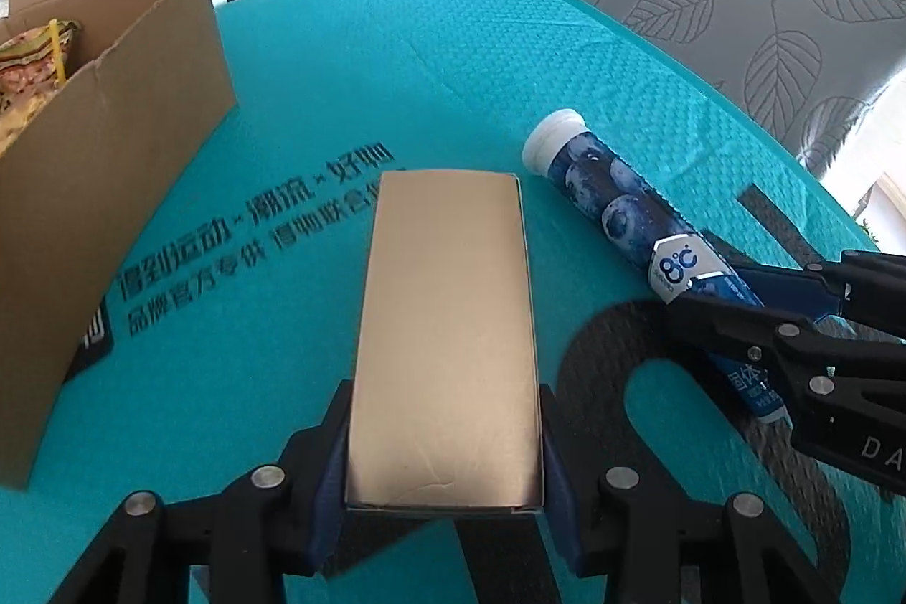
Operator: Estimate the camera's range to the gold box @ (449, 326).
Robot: 0.106 metres
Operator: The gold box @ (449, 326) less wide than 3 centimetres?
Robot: No
